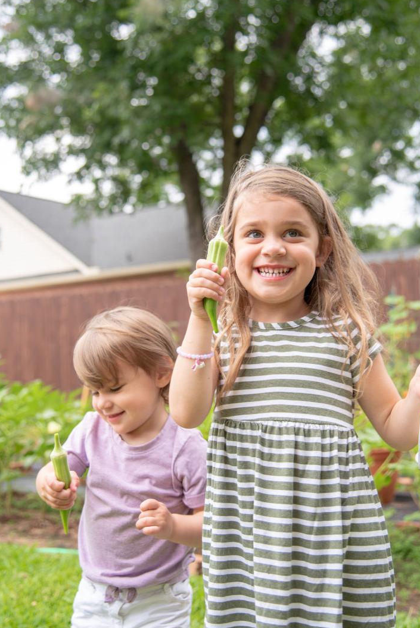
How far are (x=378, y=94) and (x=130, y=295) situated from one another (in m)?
6.57

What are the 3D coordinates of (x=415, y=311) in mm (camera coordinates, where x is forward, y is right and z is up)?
(8688, 2568, 34)

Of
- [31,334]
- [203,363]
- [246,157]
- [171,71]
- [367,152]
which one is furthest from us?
[367,152]

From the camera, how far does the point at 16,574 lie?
3.21 meters

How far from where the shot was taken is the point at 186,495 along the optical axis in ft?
5.97

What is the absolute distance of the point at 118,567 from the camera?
1.84 metres

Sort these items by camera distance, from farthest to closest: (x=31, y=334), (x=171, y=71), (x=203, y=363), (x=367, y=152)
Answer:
(x=367, y=152), (x=31, y=334), (x=171, y=71), (x=203, y=363)

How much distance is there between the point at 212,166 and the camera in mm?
13411

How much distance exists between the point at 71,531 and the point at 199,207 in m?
8.43

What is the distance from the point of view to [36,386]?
4950 millimetres

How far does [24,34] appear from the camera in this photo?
11062mm

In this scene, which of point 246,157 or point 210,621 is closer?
point 210,621

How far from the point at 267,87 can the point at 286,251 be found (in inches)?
400

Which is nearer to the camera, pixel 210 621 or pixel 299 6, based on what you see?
pixel 210 621

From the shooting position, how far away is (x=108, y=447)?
1903 mm

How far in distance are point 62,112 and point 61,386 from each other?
4379 millimetres

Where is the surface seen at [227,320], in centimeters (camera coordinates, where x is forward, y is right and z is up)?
(174, 4, -2)

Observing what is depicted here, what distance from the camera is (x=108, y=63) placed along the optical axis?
10.4 m

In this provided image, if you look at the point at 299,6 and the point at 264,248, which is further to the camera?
the point at 299,6

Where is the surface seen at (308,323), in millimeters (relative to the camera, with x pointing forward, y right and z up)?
(1668, 237, -23)

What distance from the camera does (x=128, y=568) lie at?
183cm

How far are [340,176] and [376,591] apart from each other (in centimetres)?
1895

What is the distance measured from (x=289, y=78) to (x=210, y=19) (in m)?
2.34
